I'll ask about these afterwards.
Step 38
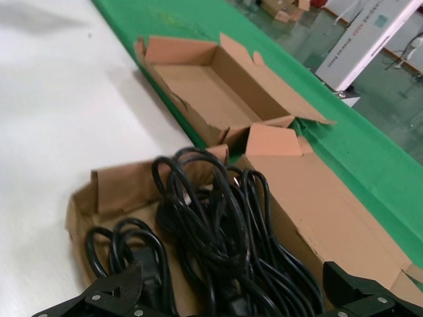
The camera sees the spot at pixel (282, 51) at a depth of 87.4cm.
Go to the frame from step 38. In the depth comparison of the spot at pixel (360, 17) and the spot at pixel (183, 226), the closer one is the spot at pixel (183, 226).
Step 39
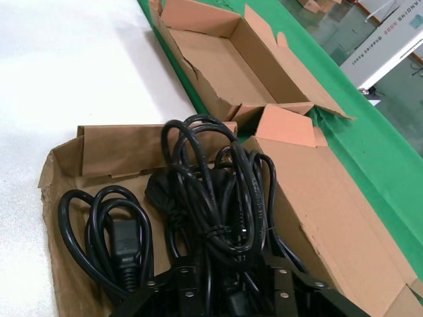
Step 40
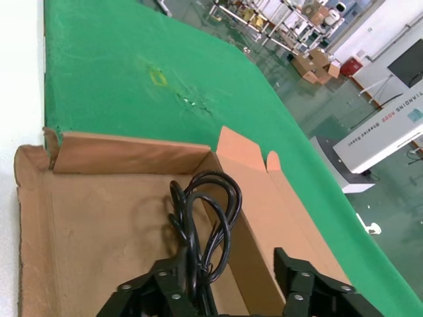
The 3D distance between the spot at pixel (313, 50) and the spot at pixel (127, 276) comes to 511.2cm.
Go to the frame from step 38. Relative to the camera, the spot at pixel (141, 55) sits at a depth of 43.6cm.
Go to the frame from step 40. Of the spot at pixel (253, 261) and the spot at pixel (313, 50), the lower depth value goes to the spot at pixel (253, 261).
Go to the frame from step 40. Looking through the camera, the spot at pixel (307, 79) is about 451.6cm away.
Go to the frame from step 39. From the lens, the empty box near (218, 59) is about 47.4cm away.
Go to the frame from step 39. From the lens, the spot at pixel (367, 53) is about 213.9cm away.
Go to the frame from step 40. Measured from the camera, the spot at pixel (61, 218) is 23.0cm away.
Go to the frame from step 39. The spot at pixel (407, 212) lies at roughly 47.0cm from the camera.
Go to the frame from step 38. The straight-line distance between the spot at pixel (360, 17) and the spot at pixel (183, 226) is 251.5cm.
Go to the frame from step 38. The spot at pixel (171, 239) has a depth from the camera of 27.6cm.
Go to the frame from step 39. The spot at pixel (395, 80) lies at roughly 406.4cm from the camera.
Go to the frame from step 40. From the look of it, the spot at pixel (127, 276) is 23.3cm from the camera.
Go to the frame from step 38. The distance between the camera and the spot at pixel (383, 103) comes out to 356.7cm.
